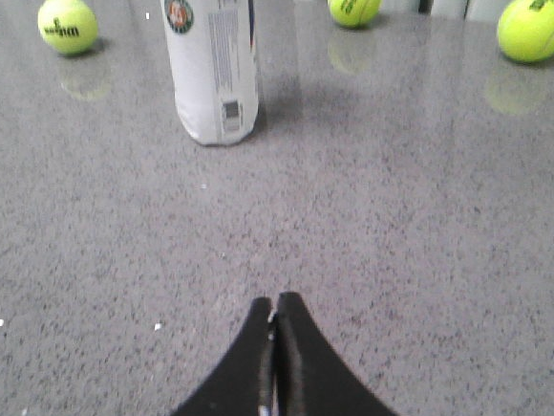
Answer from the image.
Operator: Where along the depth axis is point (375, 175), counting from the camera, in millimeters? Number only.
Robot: 381
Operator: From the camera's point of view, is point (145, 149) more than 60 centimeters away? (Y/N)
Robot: N
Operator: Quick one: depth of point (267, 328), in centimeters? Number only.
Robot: 9.5
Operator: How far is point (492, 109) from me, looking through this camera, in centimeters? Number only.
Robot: 44.5
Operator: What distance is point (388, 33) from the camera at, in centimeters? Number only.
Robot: 59.0
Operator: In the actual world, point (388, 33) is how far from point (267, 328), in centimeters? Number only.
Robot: 56.9
